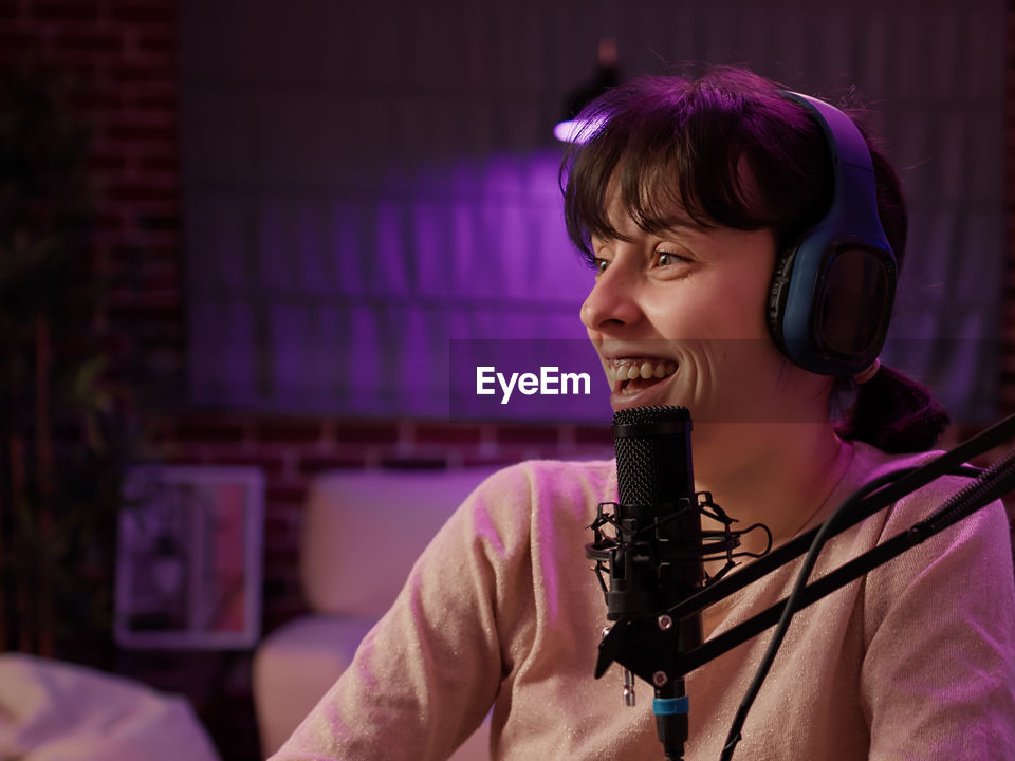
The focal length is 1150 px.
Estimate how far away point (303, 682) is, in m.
2.674
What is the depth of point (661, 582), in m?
0.670
